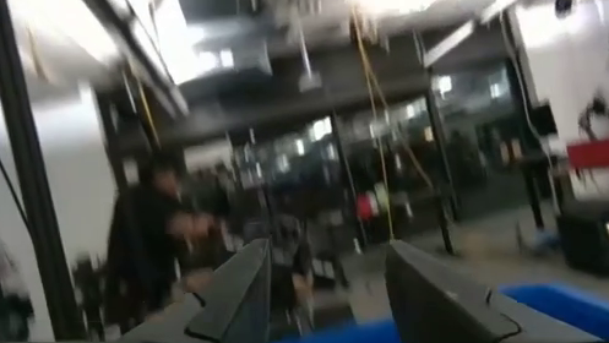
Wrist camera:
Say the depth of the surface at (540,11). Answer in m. 4.533 m
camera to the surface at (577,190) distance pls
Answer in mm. 3764 mm
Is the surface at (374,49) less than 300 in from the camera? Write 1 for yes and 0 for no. 1
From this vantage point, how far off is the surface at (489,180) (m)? 4.918 m
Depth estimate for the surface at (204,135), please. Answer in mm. 4798 mm
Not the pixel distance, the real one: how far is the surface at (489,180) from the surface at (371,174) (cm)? 145.7 cm
